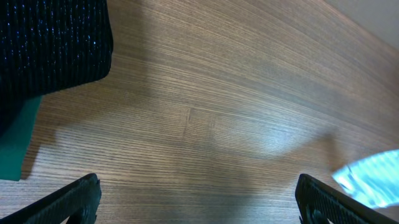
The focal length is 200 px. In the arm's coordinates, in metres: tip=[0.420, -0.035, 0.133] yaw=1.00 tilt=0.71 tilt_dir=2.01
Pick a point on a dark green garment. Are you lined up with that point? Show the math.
Dark green garment: at (12, 149)
Where the gripper would land if lowered straight down: (144, 157)
Gap right in the picture ~ -0.112 m
Gap up in the picture ~ 0.009 m
Picture right, in the arm's axes = (cos(yaw), sin(yaw)) = (cos(1.00), sin(1.00)) = (0.540, 0.841)
Picture up, in the arm's axes = (-sin(yaw), cos(yaw)) = (-0.841, 0.540)
Move = gap right * picture right + gap up * picture up = -0.112 * (0.540, 0.841) + 0.009 * (-0.841, 0.540) = (-0.068, -0.089) m
New position = tip + move = (0.420, -0.035) + (-0.068, -0.089) = (0.352, -0.124) m
Length of the move = sqrt((-0.068)**2 + (-0.089)**2) = 0.112 m
Lined up (within 0.02 m)? 0.112 >= 0.02, so no
